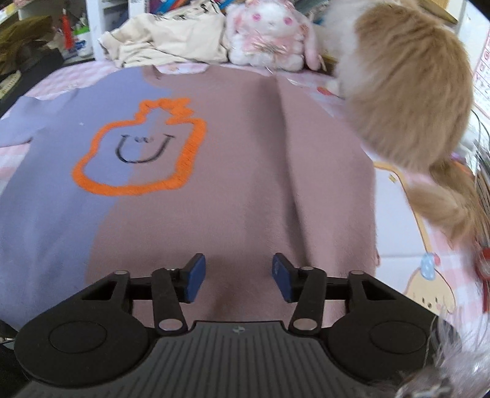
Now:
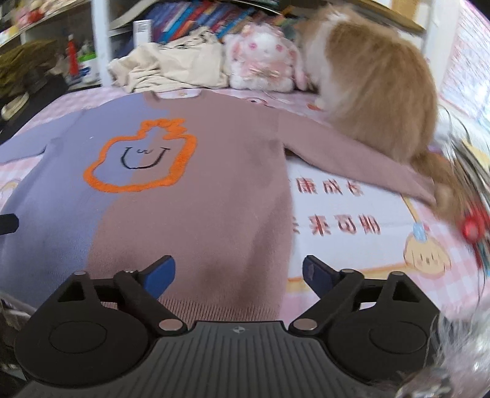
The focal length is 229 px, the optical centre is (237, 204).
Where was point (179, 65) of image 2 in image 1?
[174, 37]
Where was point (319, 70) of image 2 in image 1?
[334, 49]
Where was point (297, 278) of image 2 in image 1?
hidden
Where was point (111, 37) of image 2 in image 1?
[104, 9]
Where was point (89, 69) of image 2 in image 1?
[84, 42]
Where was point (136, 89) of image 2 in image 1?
[127, 64]
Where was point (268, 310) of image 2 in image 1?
hidden
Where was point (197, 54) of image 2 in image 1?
[195, 26]
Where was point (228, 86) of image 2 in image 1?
[228, 61]
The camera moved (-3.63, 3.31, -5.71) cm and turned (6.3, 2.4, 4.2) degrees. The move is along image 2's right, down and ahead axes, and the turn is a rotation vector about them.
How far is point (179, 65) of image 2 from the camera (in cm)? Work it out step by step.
Same point in image 1: (174, 37)
Lens distortion: too large to triangulate
Depth by eye ≈ 47.7 cm
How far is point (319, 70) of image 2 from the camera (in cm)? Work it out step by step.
Same point in image 1: (334, 49)
Lens distortion: too large to triangulate
Depth by eye ≈ 41.2 cm
